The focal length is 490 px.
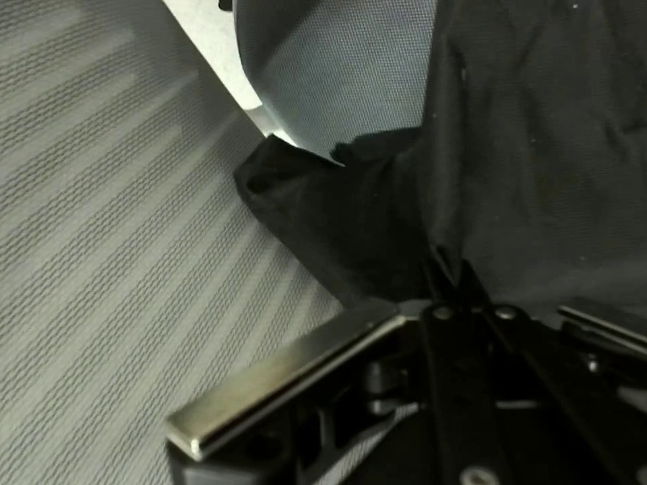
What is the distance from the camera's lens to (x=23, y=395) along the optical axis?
192mm

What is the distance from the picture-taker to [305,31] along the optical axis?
41.7cm

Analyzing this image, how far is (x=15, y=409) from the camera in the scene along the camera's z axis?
18.8cm

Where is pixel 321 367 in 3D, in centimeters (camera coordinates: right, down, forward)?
(0.0, 2.6, 10.5)

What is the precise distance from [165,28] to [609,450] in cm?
32.0

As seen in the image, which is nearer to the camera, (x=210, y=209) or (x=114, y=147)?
(x=114, y=147)

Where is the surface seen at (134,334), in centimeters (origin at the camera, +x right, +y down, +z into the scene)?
(-8.4, 4.1, 23.0)

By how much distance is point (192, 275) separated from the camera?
266 millimetres

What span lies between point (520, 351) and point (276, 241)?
0.24 m

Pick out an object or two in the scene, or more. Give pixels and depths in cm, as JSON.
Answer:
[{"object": "seat", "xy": [352, 73], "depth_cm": 41.8}]

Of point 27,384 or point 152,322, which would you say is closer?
point 27,384

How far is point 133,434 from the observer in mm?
209

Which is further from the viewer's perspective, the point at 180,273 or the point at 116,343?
the point at 180,273

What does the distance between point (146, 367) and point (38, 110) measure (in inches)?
4.81

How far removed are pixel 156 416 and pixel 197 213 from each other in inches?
4.53

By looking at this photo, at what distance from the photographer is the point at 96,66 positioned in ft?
0.85

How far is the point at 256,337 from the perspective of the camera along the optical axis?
0.892 feet

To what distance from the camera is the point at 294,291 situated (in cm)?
31.3
